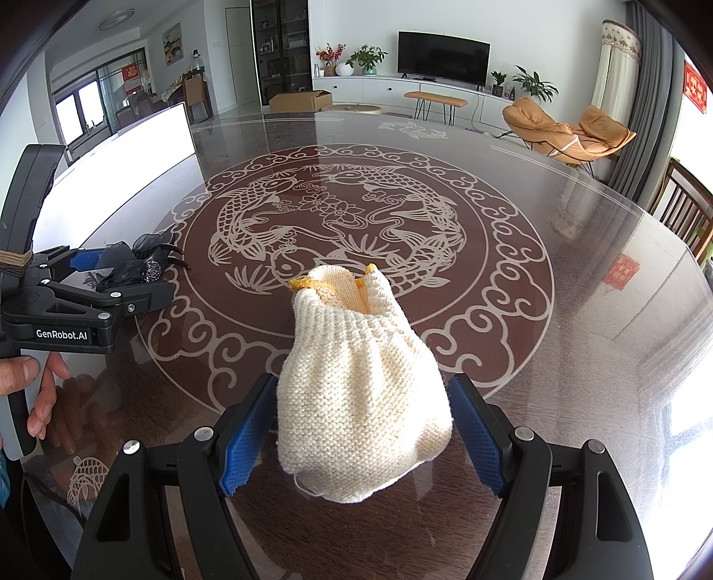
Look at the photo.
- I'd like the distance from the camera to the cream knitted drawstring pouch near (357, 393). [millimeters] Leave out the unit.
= 79
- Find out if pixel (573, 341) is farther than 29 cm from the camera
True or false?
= false
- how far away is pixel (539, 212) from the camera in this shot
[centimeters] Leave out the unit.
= 23.0
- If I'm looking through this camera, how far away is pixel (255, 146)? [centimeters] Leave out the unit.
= 34.7
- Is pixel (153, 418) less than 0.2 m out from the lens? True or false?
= true
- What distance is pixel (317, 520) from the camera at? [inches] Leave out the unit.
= 3.5
